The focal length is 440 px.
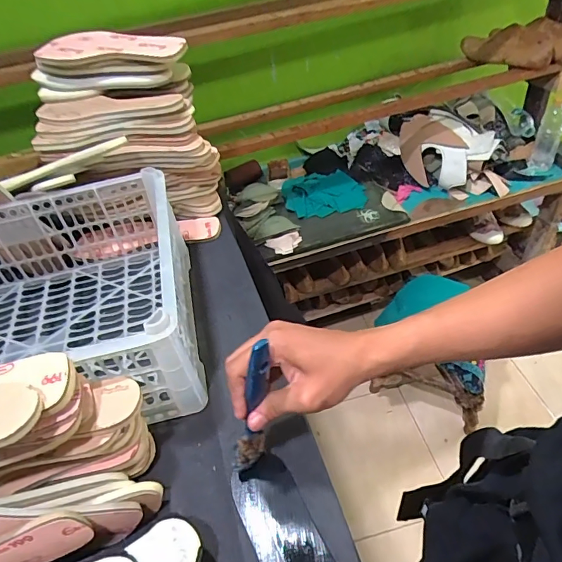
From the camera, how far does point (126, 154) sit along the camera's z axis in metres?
0.668

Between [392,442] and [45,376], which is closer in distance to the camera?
[45,376]

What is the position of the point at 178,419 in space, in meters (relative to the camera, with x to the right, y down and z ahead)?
(-0.117, 0.159, 0.504)

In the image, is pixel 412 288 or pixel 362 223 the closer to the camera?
pixel 362 223

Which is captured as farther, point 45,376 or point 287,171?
point 287,171

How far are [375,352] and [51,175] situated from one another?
1.703 ft

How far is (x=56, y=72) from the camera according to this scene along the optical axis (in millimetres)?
701

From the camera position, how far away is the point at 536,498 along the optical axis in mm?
286

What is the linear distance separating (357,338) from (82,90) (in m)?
0.610

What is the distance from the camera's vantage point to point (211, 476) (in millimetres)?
454

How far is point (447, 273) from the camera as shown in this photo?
4.889 ft

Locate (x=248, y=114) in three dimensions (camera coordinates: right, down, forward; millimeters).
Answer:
(-81, -414, 1101)

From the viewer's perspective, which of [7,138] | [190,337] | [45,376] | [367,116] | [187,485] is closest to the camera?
[45,376]

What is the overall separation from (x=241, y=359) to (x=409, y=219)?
32.69 inches

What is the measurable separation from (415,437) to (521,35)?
109.2cm

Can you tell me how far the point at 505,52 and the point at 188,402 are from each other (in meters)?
1.100

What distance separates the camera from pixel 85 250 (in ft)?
2.297

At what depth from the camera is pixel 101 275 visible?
2.222 feet

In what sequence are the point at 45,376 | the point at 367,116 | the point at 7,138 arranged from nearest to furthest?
the point at 45,376 → the point at 367,116 → the point at 7,138

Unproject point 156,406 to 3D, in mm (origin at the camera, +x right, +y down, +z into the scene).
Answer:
(-142, 143, 503)

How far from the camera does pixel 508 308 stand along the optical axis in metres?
0.373

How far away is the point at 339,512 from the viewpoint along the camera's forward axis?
1.367ft

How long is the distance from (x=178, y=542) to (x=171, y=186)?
525mm
